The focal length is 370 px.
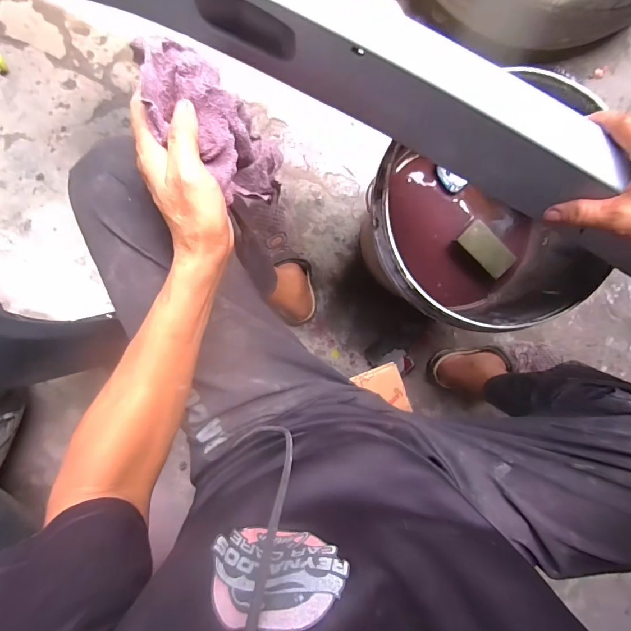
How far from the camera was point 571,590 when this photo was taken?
87.8 cm

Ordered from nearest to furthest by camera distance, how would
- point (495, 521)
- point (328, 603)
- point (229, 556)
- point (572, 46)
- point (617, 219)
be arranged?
point (328, 603)
point (229, 556)
point (617, 219)
point (495, 521)
point (572, 46)

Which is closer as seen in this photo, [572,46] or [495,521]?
[495,521]

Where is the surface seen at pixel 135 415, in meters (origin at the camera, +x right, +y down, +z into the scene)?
(-0.154, 0.086, 0.319)

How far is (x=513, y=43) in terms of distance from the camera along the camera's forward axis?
0.709 m

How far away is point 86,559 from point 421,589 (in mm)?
216

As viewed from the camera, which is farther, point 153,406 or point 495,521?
point 495,521

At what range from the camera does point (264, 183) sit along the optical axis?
412 millimetres

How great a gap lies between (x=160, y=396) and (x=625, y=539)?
1.625 feet

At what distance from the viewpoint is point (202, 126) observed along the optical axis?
1.045 feet

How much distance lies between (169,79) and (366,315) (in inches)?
24.41

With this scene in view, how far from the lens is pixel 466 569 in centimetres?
26.1

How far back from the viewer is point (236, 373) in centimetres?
43.9

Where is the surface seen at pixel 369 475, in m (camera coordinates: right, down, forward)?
(0.047, 0.138, 0.321)

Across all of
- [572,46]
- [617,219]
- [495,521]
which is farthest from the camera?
[572,46]

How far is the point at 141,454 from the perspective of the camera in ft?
1.081

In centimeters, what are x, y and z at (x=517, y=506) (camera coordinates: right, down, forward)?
(23.4, 22.1, 43.0)

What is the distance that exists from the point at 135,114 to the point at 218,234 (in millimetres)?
110

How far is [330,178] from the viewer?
0.800 meters

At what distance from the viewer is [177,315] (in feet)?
1.053

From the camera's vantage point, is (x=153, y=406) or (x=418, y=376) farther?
(x=418, y=376)

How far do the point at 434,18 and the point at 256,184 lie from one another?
0.654 m

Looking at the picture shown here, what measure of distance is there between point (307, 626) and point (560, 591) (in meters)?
1.035
